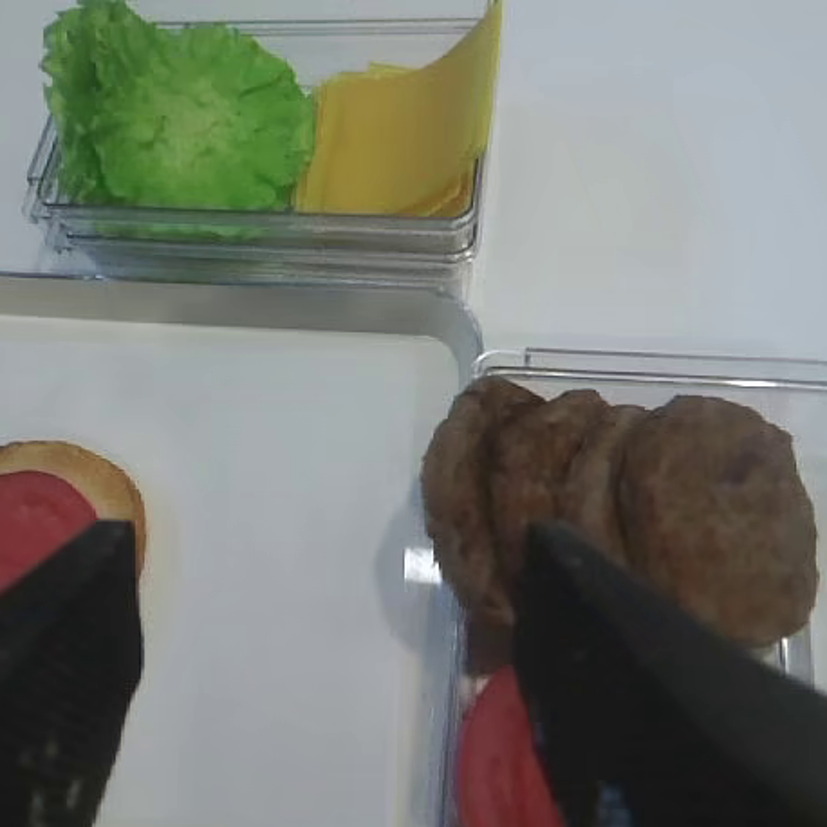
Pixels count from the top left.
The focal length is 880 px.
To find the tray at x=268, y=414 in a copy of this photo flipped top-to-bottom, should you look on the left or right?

left

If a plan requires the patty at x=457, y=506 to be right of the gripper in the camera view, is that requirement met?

yes

